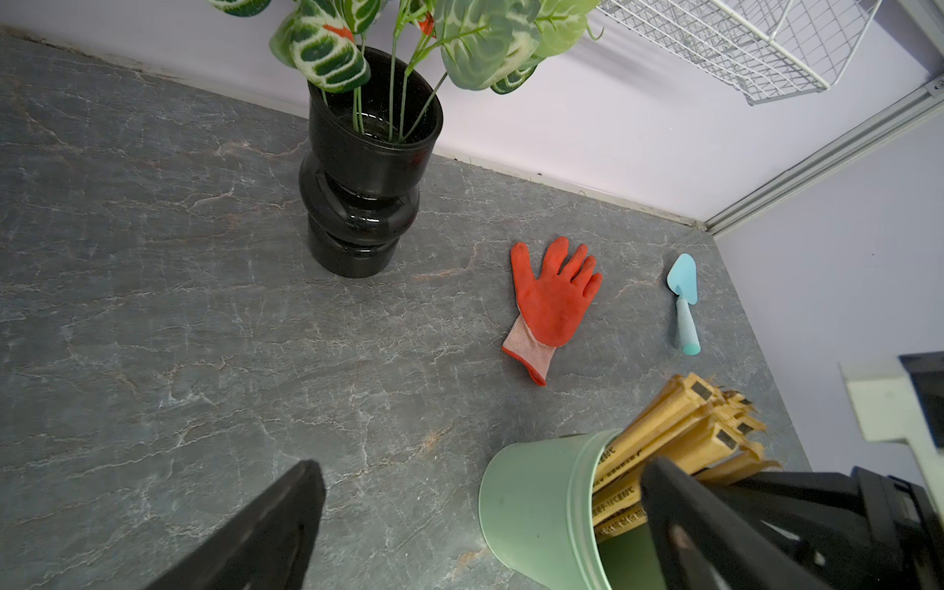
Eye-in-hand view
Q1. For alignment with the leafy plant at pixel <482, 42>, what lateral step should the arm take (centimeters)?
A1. 0.4 cm to the right

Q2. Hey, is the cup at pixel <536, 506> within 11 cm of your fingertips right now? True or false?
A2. false

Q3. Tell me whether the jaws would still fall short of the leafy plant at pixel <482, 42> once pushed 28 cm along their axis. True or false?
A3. false

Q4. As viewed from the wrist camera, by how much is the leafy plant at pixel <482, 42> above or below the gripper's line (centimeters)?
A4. 12.0 cm up

